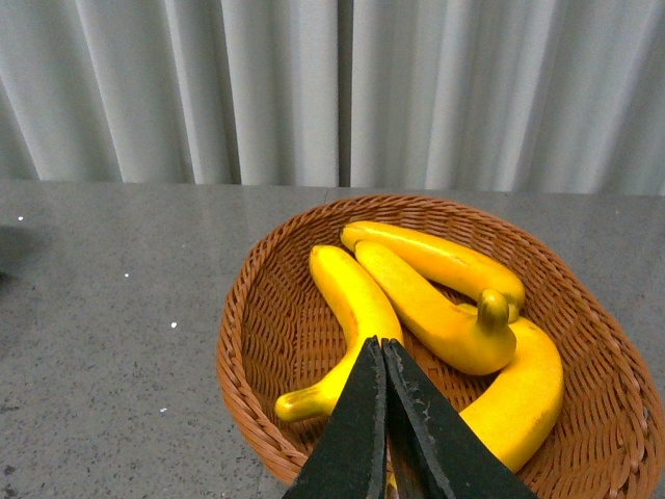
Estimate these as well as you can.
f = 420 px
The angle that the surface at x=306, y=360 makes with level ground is 2°.
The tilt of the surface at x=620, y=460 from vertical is 27°.
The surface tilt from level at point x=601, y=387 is 66°.
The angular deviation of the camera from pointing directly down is 60°.
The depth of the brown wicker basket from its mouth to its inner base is 6 centimetres.
